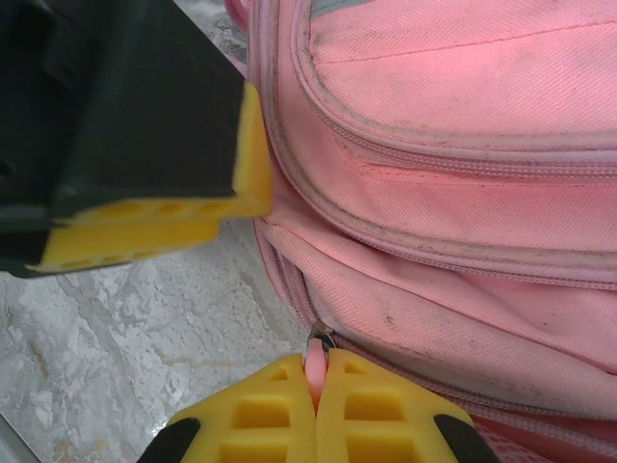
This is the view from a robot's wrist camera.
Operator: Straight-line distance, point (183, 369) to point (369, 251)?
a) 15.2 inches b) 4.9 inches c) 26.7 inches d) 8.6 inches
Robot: b)
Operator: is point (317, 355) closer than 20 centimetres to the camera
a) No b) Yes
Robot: b)
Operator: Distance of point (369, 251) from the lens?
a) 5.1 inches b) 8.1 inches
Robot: a)
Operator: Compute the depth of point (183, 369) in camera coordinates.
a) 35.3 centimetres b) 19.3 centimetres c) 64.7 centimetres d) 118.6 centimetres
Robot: b)
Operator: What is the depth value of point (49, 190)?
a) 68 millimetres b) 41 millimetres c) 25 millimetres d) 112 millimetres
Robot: a)
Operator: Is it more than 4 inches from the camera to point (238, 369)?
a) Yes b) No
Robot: a)
